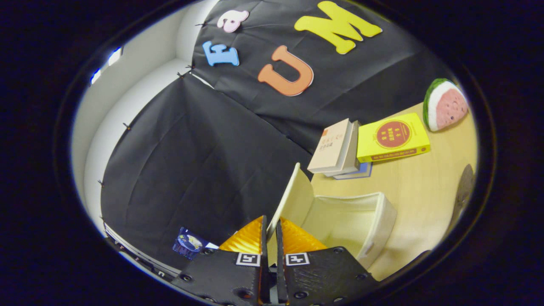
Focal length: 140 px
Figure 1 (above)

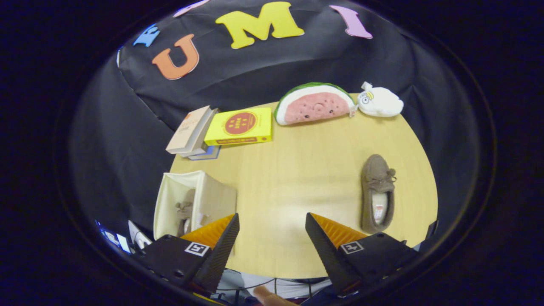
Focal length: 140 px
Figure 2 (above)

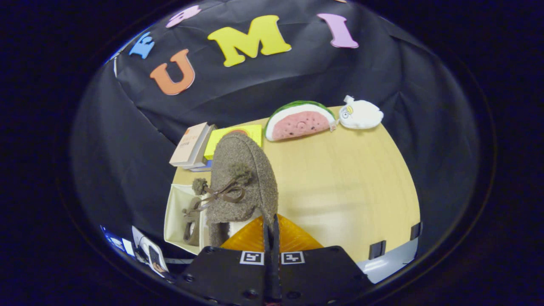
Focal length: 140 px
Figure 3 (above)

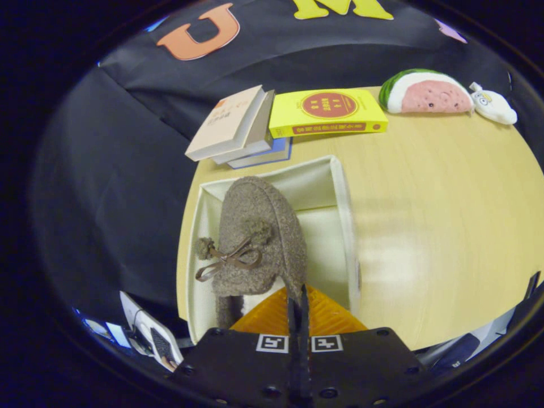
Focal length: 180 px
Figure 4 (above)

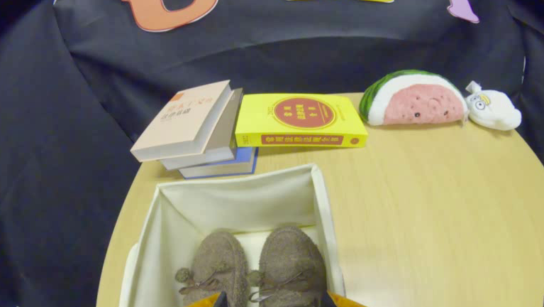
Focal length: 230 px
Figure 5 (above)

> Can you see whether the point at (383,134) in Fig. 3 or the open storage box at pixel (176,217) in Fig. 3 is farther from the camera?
The point at (383,134) in Fig. 3 is deeper.
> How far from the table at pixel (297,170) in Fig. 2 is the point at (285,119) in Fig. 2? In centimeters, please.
~21.4cm
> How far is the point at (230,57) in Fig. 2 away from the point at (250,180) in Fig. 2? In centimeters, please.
About 67.9cm.
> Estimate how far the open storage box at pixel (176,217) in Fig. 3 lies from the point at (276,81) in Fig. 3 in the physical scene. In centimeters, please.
~87.3cm
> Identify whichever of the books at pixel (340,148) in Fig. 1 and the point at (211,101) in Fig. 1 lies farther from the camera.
It's the point at (211,101) in Fig. 1.
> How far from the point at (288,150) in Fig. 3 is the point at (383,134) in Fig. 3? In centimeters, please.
Looks like 46.1cm.
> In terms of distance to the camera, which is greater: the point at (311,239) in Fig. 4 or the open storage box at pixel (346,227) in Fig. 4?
The point at (311,239) in Fig. 4 is more distant.
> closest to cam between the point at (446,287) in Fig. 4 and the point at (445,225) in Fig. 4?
The point at (446,287) in Fig. 4, by the look of it.
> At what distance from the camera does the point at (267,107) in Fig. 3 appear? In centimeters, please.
It's about 78.4cm away.
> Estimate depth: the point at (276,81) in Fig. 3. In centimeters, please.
Around 63.9cm.
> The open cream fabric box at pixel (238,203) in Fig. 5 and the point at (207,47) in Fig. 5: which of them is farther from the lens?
It would be the point at (207,47) in Fig. 5.
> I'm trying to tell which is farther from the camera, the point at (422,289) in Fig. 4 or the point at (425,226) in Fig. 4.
the point at (425,226) in Fig. 4
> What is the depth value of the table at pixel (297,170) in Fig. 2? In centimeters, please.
I'd estimate 40.2cm.
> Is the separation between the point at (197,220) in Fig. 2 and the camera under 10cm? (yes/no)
no
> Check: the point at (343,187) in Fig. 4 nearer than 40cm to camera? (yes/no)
yes
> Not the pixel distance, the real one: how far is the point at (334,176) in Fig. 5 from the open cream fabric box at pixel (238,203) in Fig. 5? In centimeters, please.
Approximately 21.4cm.
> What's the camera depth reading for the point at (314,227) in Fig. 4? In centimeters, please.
29.5cm from the camera.
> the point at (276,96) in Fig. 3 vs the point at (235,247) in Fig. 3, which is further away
The point at (276,96) in Fig. 3 sits farther back.
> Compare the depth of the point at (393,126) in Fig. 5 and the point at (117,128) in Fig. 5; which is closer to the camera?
Pretty sure it's the point at (393,126) in Fig. 5.
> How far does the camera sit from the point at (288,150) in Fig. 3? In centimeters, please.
That's 56.8cm.
